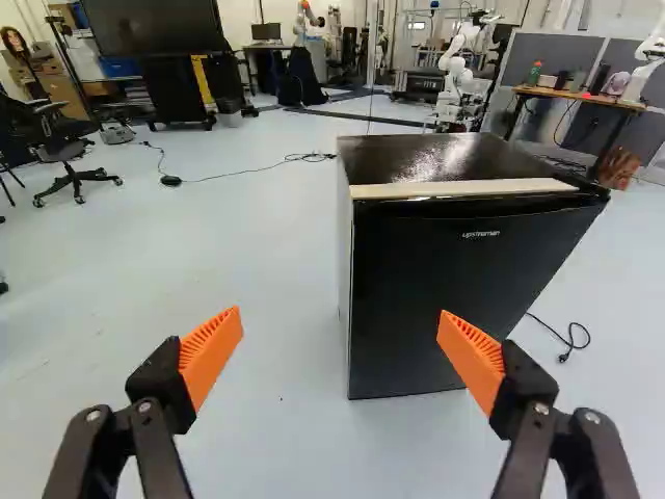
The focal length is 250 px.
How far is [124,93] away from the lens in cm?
395.7

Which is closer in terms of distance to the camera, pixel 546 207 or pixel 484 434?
pixel 546 207

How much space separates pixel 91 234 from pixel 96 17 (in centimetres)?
287.9

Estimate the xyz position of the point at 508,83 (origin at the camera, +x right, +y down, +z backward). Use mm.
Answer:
(1778, -1929, -2620)

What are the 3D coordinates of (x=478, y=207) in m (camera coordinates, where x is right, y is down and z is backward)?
(0.232, -0.094, -0.426)

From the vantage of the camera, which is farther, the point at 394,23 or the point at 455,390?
the point at 394,23

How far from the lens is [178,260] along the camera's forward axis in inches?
56.86

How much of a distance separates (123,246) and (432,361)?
74.03 inches

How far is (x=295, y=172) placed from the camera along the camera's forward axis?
2.497m

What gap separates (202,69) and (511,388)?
16.947 ft

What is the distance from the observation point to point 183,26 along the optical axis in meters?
2.656

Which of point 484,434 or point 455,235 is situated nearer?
point 455,235

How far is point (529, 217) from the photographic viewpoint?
43.7cm

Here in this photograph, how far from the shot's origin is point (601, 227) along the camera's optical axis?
1.814 metres

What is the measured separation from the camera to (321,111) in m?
4.750

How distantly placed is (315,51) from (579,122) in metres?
5.628

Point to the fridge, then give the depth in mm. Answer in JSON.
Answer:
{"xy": [448, 292], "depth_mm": 548}

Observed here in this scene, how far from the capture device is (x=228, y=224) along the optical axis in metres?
1.755
